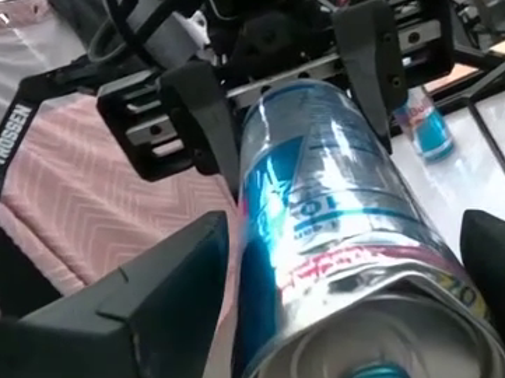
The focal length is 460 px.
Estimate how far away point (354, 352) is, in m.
0.074
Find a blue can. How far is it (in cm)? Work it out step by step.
Position in the image: (417, 115)
Endpoints: (407, 136), (440, 115)
Apparent size = √((440 − 407)² + (136 − 115)²) = 39 px
Physical size ≈ 5.0 cm
Distance = focal length × physical size ÷ apparent size = 460 × 5.0 ÷ 39 = 59.0 cm
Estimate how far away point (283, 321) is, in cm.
7.0
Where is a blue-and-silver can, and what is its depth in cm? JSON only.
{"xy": [365, 332], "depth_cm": 7.4}
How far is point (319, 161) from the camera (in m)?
0.104
